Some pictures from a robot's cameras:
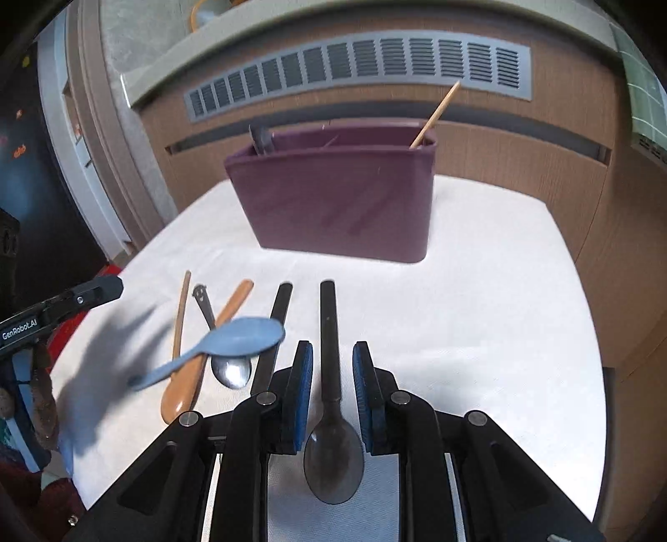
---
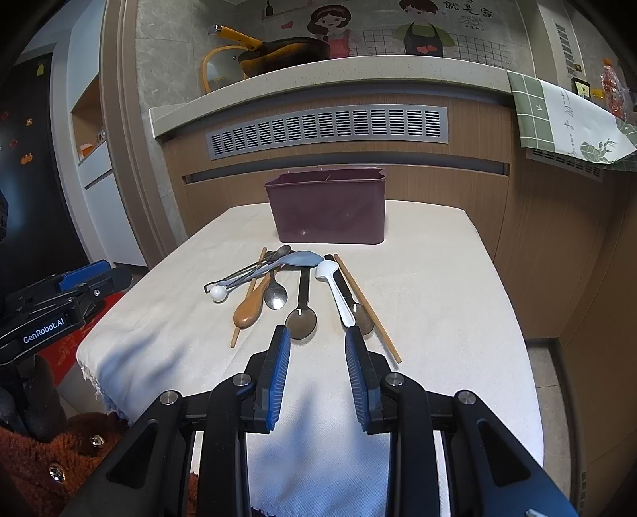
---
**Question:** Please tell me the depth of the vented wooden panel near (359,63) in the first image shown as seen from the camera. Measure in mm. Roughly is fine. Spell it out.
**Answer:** two hundred forty-nine millimetres

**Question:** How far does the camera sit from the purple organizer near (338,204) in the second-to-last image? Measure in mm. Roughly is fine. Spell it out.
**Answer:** one hundred ninety-eight millimetres

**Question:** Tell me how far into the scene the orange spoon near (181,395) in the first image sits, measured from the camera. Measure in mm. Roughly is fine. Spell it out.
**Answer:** one hundred forty-nine millimetres

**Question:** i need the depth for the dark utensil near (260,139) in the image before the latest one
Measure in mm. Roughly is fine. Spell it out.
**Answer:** two hundred twenty-seven millimetres

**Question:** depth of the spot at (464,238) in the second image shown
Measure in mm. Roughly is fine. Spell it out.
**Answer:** three hundred fifty-nine millimetres

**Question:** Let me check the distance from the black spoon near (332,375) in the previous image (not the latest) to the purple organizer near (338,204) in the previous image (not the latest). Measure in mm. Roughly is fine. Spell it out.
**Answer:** one hundred twenty-eight millimetres

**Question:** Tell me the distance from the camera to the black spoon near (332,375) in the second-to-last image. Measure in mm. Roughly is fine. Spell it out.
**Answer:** one hundred fifty-five millimetres

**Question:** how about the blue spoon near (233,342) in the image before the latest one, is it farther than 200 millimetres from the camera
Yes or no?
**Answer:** no

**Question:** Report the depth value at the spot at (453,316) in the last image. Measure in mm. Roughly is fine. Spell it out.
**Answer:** two hundred thirty millimetres

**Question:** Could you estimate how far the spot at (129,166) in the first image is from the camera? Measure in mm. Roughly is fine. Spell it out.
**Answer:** four hundred thirty-three millimetres

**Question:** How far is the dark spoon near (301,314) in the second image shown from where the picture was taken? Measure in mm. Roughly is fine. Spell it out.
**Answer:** two hundred fifty-five millimetres

